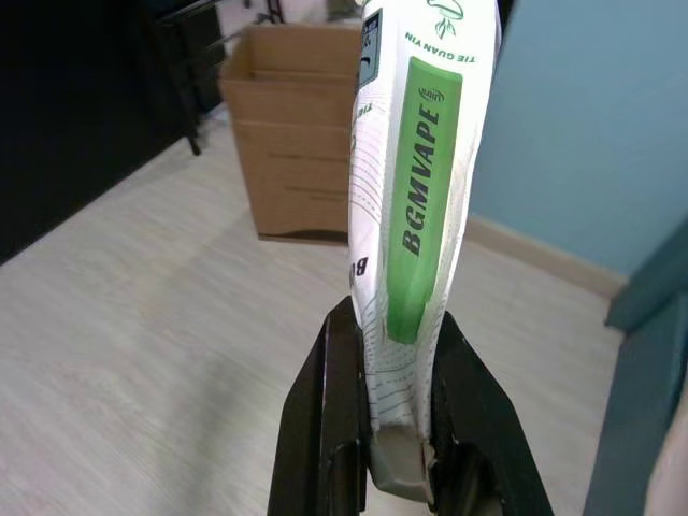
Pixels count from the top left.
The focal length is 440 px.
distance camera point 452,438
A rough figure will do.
6 centimeters.
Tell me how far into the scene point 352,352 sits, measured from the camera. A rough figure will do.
7 centimeters.
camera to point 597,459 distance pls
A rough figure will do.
83 centimeters.
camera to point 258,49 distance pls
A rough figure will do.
86 centimeters.
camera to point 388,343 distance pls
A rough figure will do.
7 centimeters.
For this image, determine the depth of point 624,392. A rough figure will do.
85 centimeters.
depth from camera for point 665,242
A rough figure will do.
84 centimeters.
